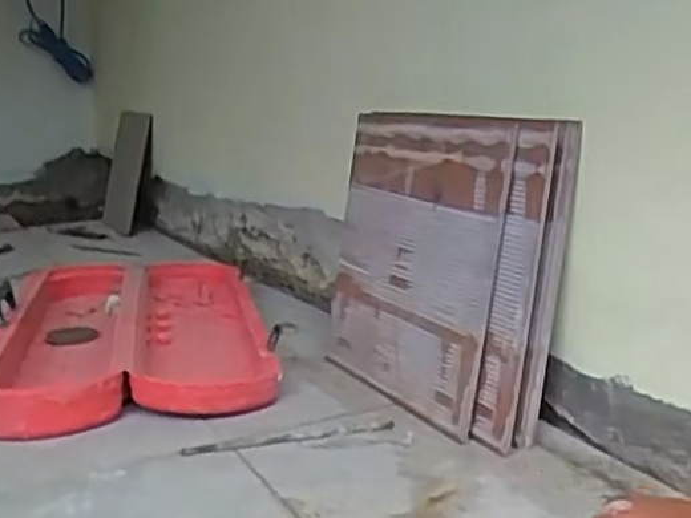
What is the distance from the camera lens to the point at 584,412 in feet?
3.54

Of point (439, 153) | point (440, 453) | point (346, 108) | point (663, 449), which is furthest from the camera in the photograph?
point (346, 108)

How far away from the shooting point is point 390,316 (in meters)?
1.26

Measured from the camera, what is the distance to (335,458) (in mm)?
1069

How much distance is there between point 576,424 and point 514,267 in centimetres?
21.9

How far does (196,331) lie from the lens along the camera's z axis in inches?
61.13

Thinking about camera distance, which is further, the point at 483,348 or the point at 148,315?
the point at 148,315

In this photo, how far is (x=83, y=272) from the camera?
1.88 m

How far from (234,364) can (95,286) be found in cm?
69.2

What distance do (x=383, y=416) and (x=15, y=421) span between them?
478 mm

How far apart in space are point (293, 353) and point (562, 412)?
0.49 meters

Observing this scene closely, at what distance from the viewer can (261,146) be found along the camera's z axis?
6.207 feet

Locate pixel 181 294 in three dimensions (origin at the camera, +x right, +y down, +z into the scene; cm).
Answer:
(-32.8, 7.0, 178.1)

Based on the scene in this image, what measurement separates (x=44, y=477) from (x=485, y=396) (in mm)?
531

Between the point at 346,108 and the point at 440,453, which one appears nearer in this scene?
the point at 440,453

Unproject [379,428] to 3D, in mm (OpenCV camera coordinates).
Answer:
(44, 219, 1145)

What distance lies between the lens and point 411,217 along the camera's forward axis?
1232mm

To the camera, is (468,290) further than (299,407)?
No

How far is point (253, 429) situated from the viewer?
45.84 inches

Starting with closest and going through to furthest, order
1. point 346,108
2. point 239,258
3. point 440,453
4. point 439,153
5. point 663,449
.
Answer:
1. point 663,449
2. point 440,453
3. point 439,153
4. point 346,108
5. point 239,258

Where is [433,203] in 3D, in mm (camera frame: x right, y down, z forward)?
(118, -74, 1187)

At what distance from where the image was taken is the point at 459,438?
1099mm

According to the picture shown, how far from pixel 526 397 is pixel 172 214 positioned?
1697 mm
